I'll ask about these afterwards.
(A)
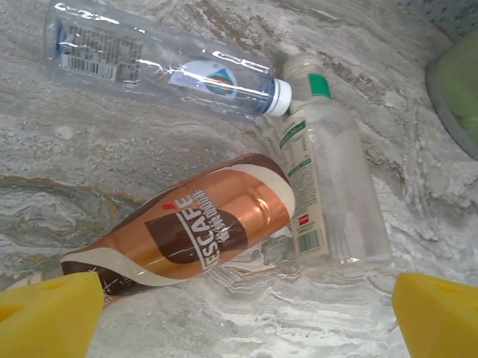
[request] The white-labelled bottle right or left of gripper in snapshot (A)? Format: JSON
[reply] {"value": "right"}
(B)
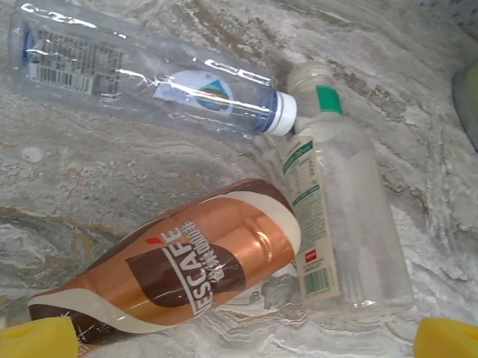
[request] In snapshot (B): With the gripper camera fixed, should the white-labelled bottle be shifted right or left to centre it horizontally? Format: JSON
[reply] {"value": "left"}
